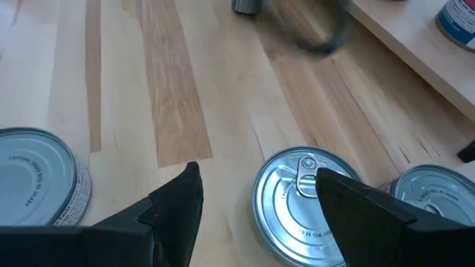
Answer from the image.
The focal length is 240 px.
Prompt: Break down the path from the hand to the silver-lidded tin at column 304, row 196 into its three gripper-frame parts.
Response: right 3.4 cm / down 4.4 cm / forward 4.6 cm

